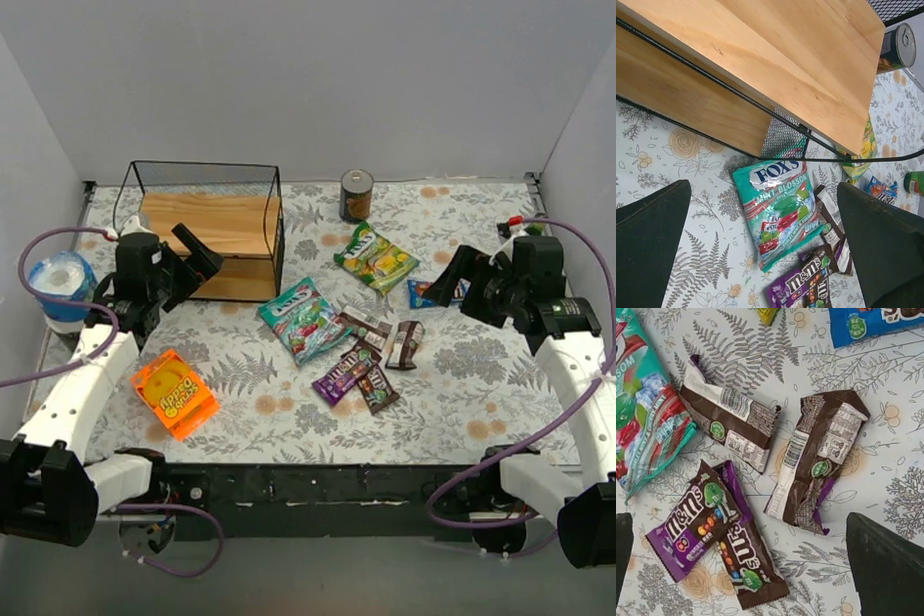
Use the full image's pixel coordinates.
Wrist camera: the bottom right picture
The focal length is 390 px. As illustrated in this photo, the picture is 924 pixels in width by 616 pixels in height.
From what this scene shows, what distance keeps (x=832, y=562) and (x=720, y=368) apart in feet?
0.67

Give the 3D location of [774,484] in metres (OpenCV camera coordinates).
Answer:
(0.003, 0.020, 0.347)

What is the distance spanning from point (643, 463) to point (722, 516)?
10.8cm

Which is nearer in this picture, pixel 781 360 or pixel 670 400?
pixel 781 360

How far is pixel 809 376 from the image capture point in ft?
1.06

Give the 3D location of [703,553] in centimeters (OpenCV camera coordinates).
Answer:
(-6.6, 9.0, 37.3)

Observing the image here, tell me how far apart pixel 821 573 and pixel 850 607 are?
3.6 centimetres

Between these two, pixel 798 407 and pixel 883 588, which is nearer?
pixel 883 588

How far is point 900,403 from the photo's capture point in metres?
0.29

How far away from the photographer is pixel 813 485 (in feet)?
1.02

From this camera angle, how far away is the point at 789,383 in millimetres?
331

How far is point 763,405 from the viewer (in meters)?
0.34

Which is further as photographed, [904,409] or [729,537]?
[729,537]

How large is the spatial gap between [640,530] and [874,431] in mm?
282

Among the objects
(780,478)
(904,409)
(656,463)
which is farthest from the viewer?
(656,463)

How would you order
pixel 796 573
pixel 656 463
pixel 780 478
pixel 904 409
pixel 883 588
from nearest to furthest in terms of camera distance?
pixel 883 588 < pixel 904 409 < pixel 780 478 < pixel 796 573 < pixel 656 463

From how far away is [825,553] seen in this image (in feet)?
1.09

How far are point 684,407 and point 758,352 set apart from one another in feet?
0.28

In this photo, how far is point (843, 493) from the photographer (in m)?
0.32

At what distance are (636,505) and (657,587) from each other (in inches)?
3.80

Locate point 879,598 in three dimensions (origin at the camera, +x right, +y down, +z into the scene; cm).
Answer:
(3.2, 4.0, 11.3)

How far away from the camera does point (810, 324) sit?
0.32 meters

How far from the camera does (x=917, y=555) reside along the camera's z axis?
0.331 feet
